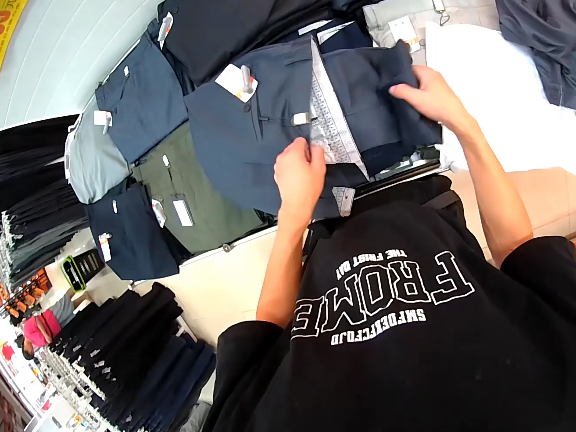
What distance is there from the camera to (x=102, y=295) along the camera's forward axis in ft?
7.48

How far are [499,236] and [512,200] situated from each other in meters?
0.06

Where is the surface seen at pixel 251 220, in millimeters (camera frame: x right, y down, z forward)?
(-89, 9, 654)

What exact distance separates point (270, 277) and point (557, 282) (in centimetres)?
39.3

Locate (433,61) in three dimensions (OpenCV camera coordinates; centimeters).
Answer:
(25.9, -30.0, 39.6)

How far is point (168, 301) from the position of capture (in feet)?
6.31

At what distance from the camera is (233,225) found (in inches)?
25.36

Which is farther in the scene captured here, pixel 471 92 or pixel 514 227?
pixel 471 92

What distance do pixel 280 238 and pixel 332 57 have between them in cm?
32.1

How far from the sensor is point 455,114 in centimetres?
28.2

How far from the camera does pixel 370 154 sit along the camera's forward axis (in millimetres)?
454

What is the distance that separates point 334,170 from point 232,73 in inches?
10.74

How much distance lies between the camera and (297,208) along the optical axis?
403 millimetres

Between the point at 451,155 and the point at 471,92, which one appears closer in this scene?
the point at 471,92

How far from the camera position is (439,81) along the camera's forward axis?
11.65 inches

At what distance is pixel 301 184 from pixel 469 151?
0.819ft

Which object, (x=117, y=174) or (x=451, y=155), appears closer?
(x=451, y=155)

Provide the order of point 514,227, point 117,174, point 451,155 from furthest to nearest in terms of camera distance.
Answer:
point 117,174 → point 451,155 → point 514,227

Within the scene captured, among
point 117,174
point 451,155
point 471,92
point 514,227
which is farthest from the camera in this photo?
point 117,174

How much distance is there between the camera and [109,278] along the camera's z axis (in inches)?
88.07

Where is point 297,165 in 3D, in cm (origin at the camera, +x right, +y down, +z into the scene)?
(1.3, -7.6, 40.6)

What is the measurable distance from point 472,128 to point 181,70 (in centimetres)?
64.2

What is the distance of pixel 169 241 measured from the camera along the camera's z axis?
2.512ft
